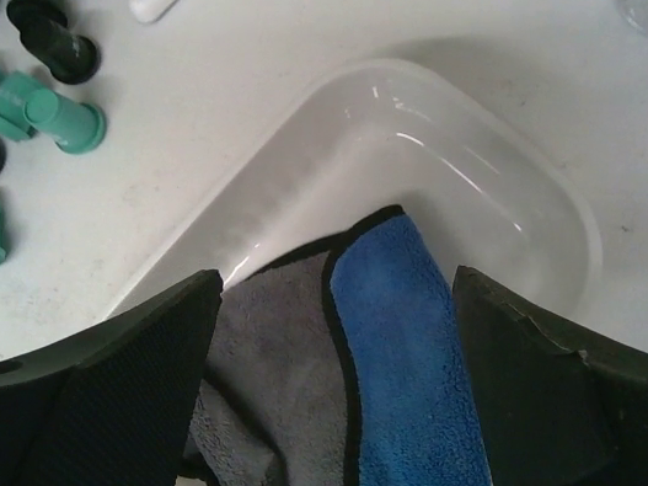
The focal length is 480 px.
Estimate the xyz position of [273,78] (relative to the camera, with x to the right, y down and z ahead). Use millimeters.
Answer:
(-32, -106, 308)

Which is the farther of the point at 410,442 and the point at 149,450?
the point at 410,442

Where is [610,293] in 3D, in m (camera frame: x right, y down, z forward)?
(0.151, 0.027, 0.250)

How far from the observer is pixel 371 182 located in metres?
0.285

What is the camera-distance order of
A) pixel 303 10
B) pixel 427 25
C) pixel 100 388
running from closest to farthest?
pixel 100 388, pixel 427 25, pixel 303 10

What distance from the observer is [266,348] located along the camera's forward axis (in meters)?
0.280

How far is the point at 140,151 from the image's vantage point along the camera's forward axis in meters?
0.325

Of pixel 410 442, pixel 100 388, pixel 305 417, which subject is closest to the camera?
pixel 100 388

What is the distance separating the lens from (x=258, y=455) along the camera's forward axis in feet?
0.844

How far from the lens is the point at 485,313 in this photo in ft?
0.387

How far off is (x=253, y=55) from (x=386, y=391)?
0.224 meters

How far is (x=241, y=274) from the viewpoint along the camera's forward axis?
29.7cm

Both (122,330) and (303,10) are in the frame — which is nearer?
(122,330)

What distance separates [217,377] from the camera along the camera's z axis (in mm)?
274

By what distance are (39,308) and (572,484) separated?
13.47 inches

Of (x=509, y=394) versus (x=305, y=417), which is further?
(x=305, y=417)

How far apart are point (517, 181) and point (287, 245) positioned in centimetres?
13.6

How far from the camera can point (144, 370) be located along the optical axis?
9.8 cm

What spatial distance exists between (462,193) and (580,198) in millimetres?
76

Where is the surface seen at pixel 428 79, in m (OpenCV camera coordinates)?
(0.049, -0.076, 0.220)

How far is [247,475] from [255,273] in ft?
0.356

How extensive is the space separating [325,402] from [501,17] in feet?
0.797

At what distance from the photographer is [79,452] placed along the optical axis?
2.92 inches
